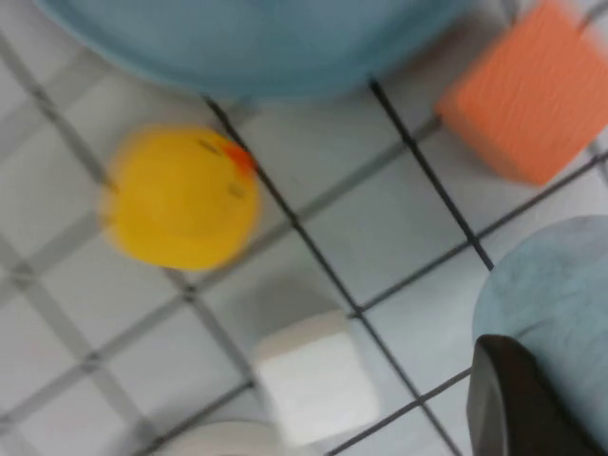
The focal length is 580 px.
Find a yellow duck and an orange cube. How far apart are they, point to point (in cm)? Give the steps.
Yellow duck: pixel (180, 206), depth ≈ 20.8 cm
Orange cube: pixel (528, 106), depth ≈ 18.7 cm
Gap in the image plane ≈ 12.0 cm
Depth gap = 20.8 - 18.7 = 2.1 cm
Total distance = √(gap in the image plane² + depth gap²) = √(12.0² + 2.1²) = 12.2 cm
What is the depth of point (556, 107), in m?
0.185
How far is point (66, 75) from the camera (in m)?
0.235
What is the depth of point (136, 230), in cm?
21.3
